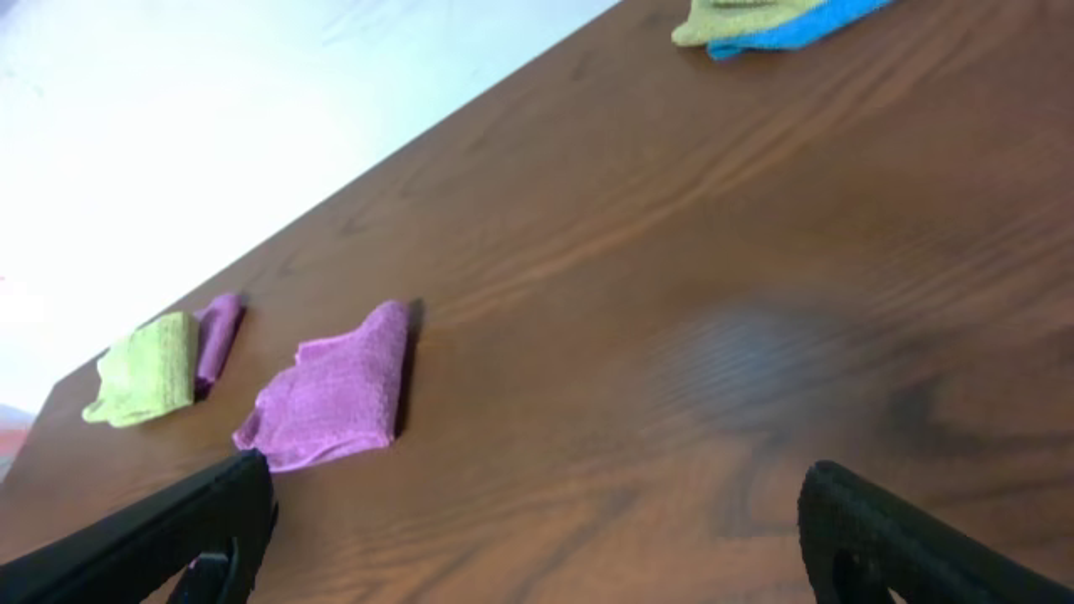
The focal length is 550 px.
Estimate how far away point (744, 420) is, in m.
0.30
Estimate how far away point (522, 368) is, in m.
0.40
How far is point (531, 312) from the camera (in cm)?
42.9
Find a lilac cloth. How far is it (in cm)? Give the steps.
Position in the image: (323, 418)
Endpoints: (237, 446), (401, 366)
Span in the image = √((401 − 237)² + (446 − 366)²) = 182 px
Real span ≈ 15.3 cm
Distance = focal length × real span ÷ span in the image = 550 × 15.3 ÷ 182 = 46.2 cm
